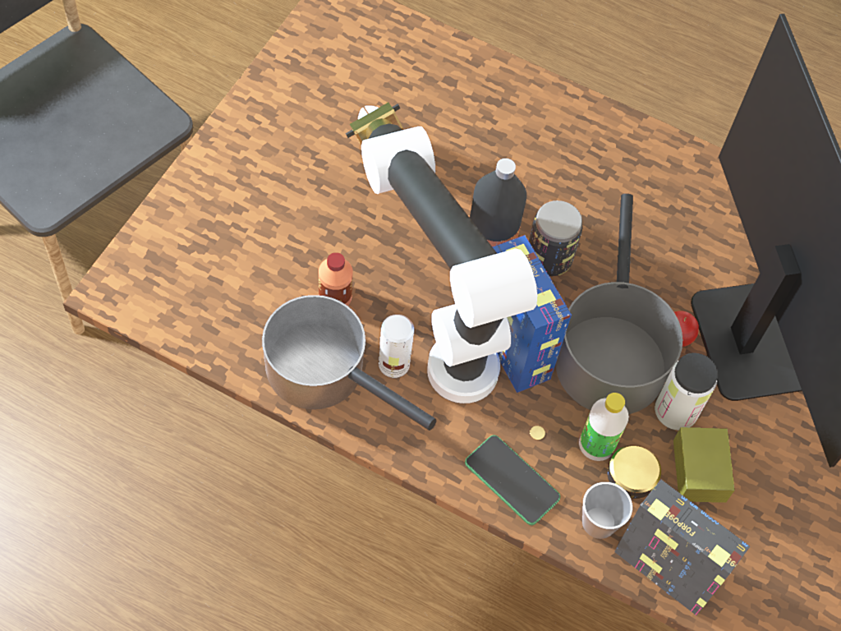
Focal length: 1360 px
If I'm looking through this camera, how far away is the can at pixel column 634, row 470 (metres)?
~2.23m

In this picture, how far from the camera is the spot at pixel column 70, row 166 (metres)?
~2.93m

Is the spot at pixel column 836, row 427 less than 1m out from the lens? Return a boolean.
false

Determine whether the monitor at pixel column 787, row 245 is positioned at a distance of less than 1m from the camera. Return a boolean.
false

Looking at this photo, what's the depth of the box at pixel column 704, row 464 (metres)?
~2.22m

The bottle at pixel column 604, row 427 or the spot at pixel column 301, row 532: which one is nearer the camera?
the bottle at pixel column 604, row 427

